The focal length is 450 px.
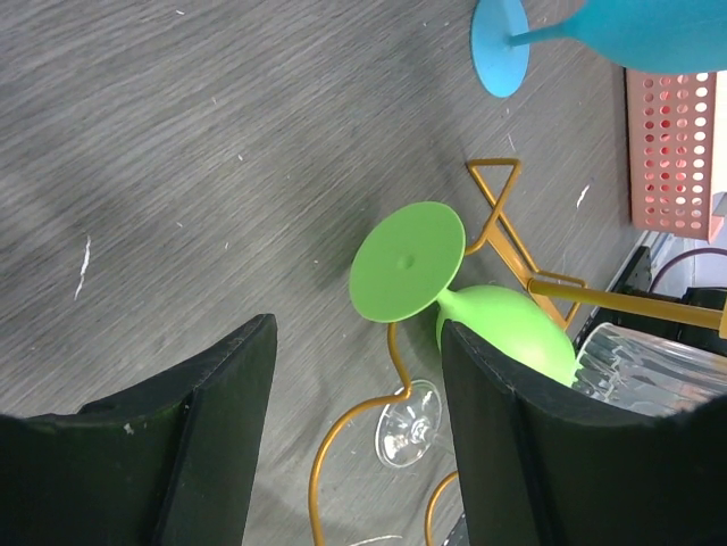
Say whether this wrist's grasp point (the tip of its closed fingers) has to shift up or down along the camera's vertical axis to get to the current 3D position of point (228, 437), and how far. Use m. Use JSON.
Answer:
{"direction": "down", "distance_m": 0.018}

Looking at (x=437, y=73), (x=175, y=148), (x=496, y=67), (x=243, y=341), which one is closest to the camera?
(x=243, y=341)

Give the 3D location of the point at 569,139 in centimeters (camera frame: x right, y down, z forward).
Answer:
(19.8, -13.0, 42.5)

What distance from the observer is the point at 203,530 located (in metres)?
0.083

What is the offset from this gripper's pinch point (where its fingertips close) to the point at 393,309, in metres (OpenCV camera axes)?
(0.018, 0.001, 0.080)

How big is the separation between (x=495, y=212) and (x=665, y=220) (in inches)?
14.68

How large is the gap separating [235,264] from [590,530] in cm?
19.3

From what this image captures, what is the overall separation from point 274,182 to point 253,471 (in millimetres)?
149

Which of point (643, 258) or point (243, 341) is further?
point (643, 258)

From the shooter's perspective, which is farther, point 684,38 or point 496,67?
point 496,67

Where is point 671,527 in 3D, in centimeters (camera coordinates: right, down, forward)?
(3.1, 2.5, 4.4)

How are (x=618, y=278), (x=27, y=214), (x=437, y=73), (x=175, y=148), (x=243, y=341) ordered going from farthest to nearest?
(x=618, y=278)
(x=437, y=73)
(x=175, y=148)
(x=27, y=214)
(x=243, y=341)

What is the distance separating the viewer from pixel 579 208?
0.465 meters

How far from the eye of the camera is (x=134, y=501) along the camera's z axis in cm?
6.1

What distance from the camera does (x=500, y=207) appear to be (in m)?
0.284

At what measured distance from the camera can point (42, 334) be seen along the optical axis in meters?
0.173

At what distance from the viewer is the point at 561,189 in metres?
0.432

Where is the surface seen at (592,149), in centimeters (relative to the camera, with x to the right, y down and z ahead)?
(23.9, -13.0, 46.1)

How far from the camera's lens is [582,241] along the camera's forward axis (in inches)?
18.90

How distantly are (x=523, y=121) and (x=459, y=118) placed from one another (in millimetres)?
85

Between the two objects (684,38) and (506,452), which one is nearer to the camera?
(506,452)

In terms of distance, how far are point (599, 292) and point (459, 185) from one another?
120 millimetres

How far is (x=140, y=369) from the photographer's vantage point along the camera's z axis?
7.87 inches

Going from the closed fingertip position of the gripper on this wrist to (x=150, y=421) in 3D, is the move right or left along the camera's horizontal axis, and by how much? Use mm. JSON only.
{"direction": "left", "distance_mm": 28}

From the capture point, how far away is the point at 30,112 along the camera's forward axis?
16.0 cm

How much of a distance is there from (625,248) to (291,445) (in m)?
0.505

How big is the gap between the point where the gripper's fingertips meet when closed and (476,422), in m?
0.057
